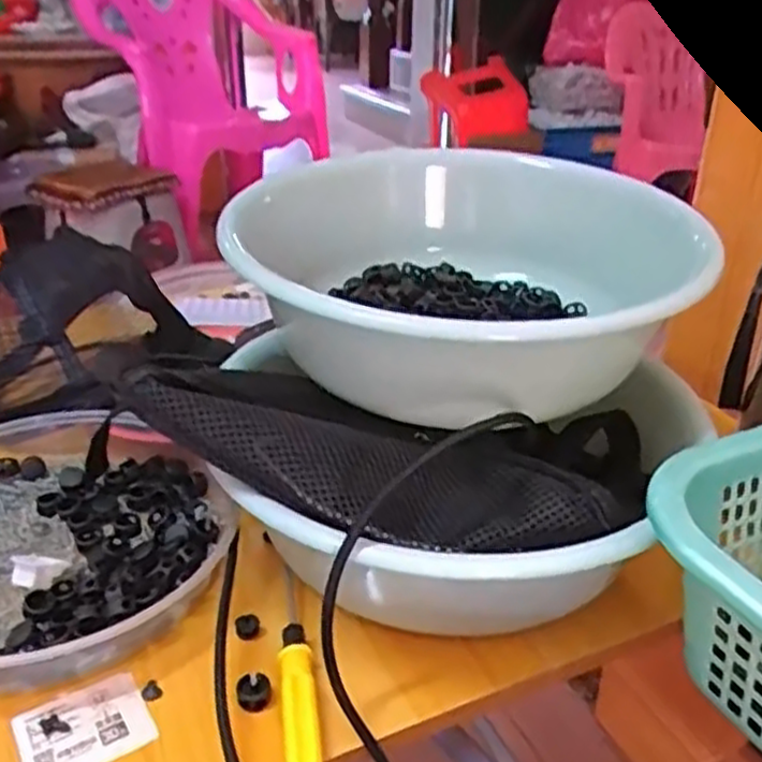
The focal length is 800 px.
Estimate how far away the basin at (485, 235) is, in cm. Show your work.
Endpoints: (220, 254), (725, 254)
Actual size ≈ 33.0 cm
Apparent size = 725 - 220 = 505 px
Depth = focal length · actual size / apparent size = 800 · 33.0 / 505 = 52.3 cm
